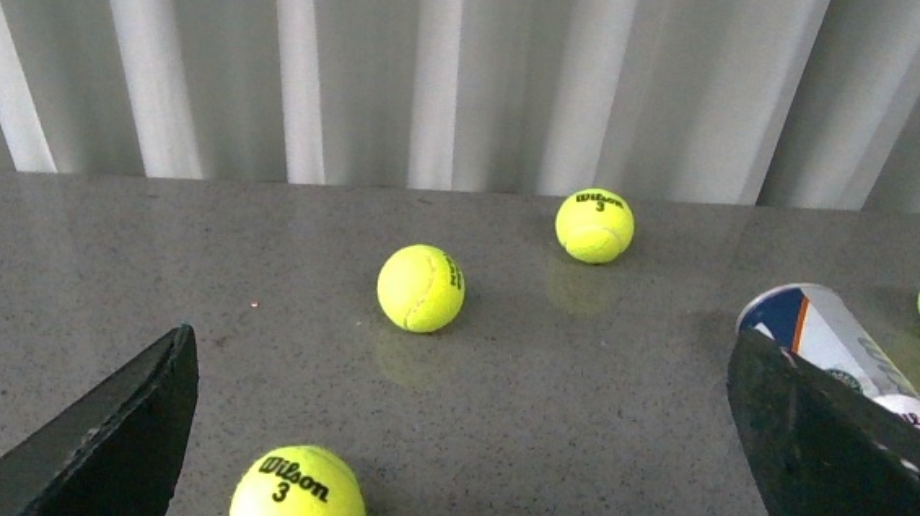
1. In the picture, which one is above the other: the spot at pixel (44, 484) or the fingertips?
The fingertips appear above the spot at pixel (44, 484) in the picture.
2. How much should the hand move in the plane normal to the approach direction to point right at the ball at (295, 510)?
Move the gripper 5.8 cm left and 20.6 cm down.
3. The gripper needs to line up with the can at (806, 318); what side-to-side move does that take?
Just about 24.3 cm right.
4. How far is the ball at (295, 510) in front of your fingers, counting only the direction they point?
That'd be 12.0 cm.
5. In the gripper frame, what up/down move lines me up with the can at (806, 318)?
In the tool frame, the vertical correction needed to align with the can at (806, 318) is 18.3 cm down.
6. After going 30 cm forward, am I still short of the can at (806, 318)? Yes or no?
no
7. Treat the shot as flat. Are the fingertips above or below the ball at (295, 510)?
The fingertips appear above the ball at (295, 510) in the shot.
